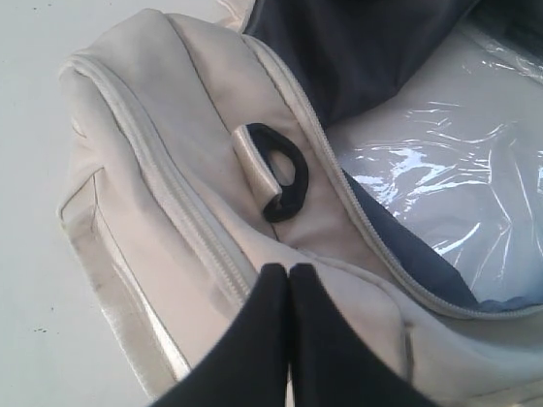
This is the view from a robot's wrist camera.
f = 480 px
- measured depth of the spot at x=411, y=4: 36 cm
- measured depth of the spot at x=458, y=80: 38 cm
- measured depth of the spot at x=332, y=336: 8 cm
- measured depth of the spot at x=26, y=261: 38 cm
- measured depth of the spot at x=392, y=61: 35 cm
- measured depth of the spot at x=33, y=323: 36 cm
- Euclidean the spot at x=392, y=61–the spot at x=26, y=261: 32 cm
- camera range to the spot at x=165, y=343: 30 cm
